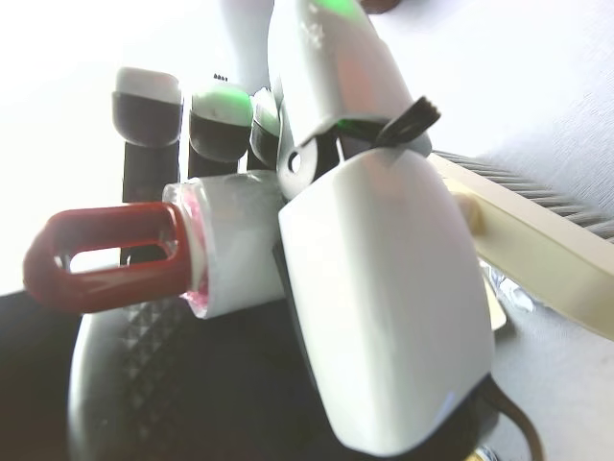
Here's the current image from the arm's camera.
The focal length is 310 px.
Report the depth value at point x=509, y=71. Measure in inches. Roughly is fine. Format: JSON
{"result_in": 7}
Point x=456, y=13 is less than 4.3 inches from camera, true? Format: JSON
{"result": false}
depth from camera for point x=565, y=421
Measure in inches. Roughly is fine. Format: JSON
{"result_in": 8}
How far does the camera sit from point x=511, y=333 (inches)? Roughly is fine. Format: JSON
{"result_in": 9}
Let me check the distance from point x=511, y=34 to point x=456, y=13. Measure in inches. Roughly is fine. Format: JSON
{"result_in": 2}
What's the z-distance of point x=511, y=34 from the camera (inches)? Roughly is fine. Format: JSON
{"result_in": 7}
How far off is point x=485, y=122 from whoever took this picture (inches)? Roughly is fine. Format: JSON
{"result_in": 8}
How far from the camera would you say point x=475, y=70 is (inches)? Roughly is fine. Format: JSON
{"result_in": 8}
